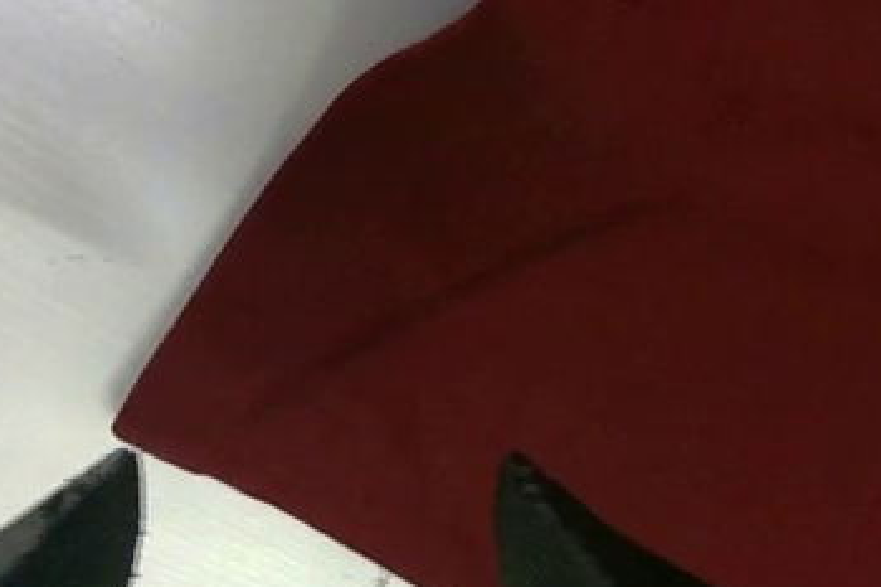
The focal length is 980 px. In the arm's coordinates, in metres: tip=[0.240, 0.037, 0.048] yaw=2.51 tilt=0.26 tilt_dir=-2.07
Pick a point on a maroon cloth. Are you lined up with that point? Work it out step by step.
Maroon cloth: pixel (751, 222)
Where the gripper would land: (322, 357)
Offset right in the picture ≈ 0.073 m
Offset up in the picture ≈ 0.031 m
Picture right, in the arm's axes = (cos(yaw), sin(yaw)) = (cos(2.51), sin(2.51)) = (-0.807, 0.590)
Picture up, in the arm's axes = (-sin(yaw), cos(yaw)) = (-0.590, -0.807)
Move = offset right × picture right + offset up × picture up = 0.073 × (-0.807, 0.590) + 0.031 × (-0.590, -0.807) = (-0.077, 0.018) m
Target = tip + move = (0.240, 0.037) + (-0.077, 0.018) = (0.163, 0.055) m
Length of the move = √((-0.077)² + 0.018²) = 0.079 m
Lined up (within 0.02 m)? 0.079 ≥ 0.02, so no
